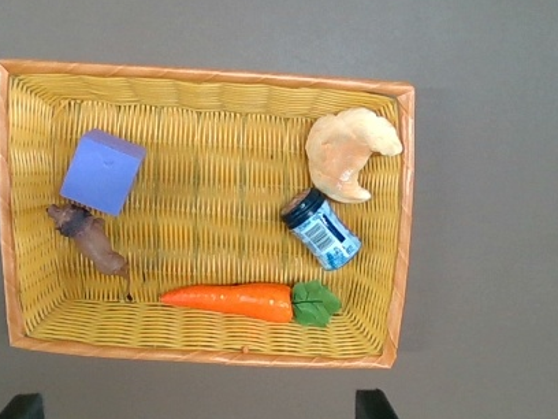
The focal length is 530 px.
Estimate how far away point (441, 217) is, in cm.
57.3
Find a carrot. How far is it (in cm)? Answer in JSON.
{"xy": [263, 300], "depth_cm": 55.5}
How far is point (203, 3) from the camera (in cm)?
53.8
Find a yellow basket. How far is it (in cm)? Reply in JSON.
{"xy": [223, 134], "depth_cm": 55.6}
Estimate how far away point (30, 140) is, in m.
0.518
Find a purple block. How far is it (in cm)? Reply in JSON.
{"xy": [99, 182], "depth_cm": 50.2}
